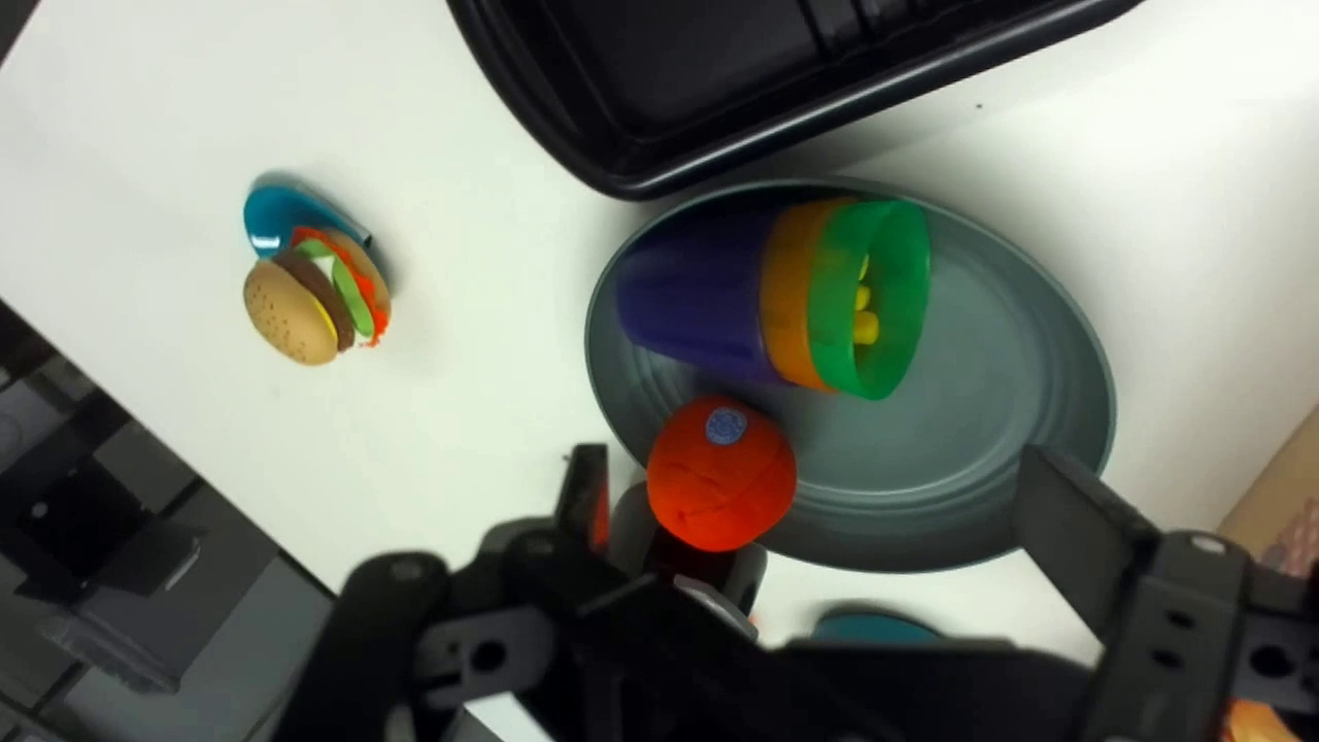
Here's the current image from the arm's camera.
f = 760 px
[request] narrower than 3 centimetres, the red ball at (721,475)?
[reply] No.
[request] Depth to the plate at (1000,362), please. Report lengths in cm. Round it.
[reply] ~34 centimetres.
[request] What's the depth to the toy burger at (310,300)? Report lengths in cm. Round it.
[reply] ~43 centimetres.
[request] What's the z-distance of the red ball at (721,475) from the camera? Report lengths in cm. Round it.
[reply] ~38 centimetres.
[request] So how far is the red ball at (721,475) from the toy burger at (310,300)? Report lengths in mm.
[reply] ~251 millimetres.
